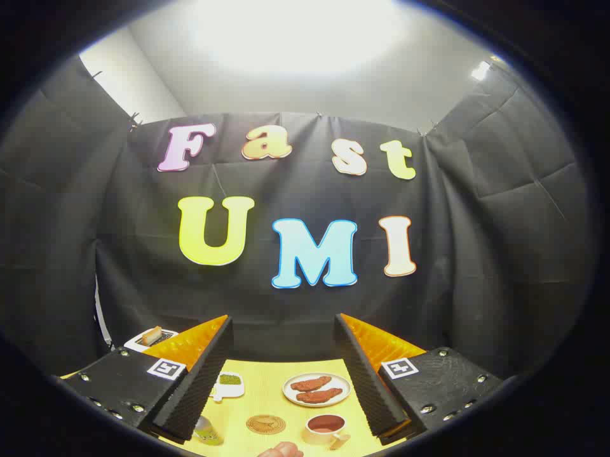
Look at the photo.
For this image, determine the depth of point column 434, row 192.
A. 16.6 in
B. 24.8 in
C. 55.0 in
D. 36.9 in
D
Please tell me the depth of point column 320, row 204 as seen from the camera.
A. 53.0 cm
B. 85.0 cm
B
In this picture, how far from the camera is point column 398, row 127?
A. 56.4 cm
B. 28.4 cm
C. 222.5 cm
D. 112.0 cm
D
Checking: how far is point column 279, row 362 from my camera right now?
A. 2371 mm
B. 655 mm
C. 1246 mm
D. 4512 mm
B
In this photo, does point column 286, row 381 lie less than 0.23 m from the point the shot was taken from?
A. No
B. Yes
A
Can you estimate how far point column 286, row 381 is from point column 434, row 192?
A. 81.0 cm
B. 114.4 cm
B
